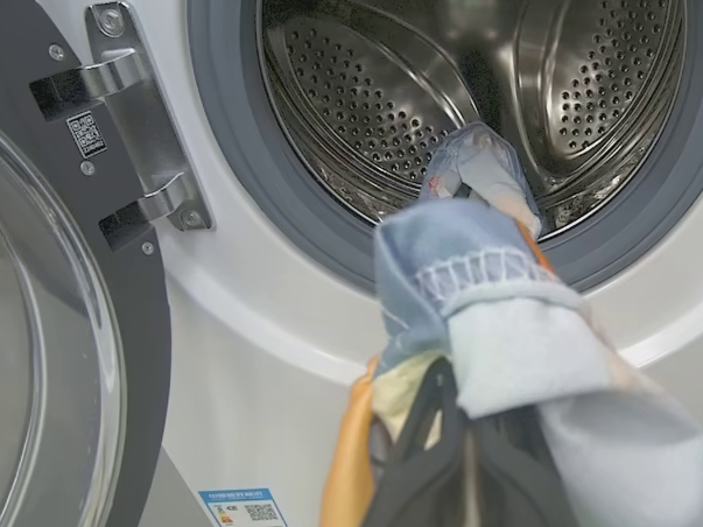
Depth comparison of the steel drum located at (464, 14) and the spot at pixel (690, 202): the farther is the steel drum located at (464, 14).
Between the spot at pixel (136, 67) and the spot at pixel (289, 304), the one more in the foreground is the spot at pixel (136, 67).
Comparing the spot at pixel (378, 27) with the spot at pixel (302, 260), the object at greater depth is the spot at pixel (378, 27).
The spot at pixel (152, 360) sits 363 millimeters from the camera.
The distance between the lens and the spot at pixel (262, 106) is 381 millimeters.
